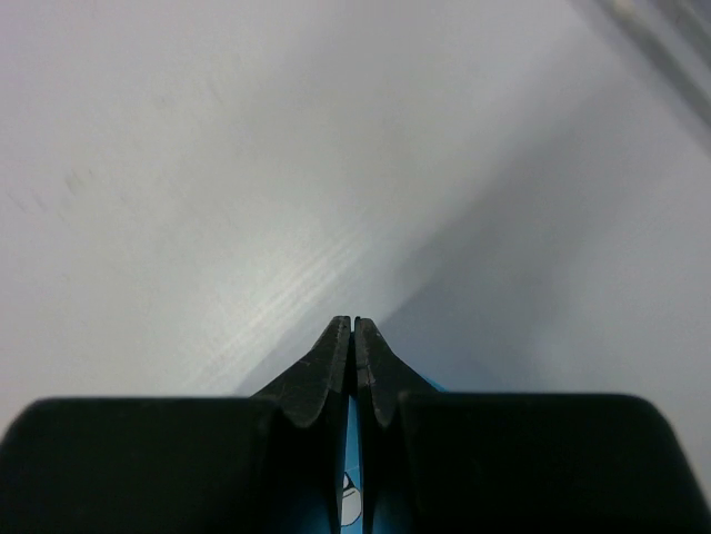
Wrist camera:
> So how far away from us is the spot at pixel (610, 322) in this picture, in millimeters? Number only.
220
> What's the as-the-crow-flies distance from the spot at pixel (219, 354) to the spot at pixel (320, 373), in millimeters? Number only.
165
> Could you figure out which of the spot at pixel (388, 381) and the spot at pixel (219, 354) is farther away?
spot at pixel (219, 354)
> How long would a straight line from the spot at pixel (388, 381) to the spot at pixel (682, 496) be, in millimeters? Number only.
61
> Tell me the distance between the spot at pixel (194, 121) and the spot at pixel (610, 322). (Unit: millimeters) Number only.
241
